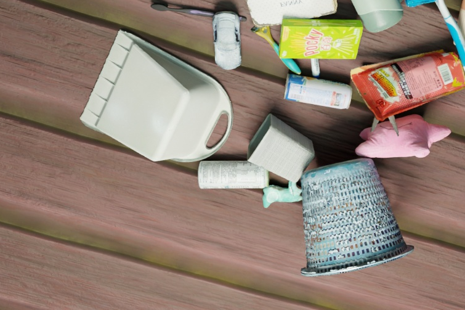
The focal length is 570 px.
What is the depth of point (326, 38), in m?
1.090
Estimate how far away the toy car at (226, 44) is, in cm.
112.5
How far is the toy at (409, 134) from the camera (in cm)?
114.4
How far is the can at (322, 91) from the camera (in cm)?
115.5
